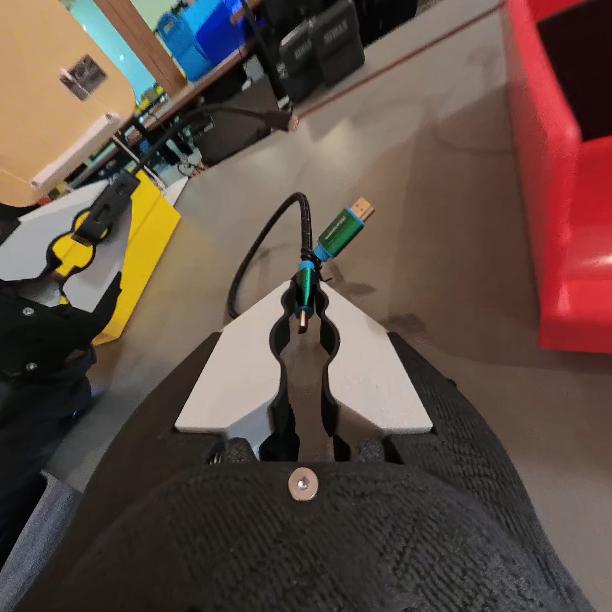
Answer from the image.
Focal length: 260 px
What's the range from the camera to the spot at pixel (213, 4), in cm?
Close to 161.1 cm.
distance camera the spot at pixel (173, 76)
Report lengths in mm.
Its depth is about 2335 mm.
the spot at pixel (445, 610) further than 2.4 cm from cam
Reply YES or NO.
YES.
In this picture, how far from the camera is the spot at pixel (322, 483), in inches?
2.0 in.
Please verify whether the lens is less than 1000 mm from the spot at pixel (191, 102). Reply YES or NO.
NO.
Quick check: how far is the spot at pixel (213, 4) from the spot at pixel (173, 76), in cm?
Straight line: 97.9 cm.
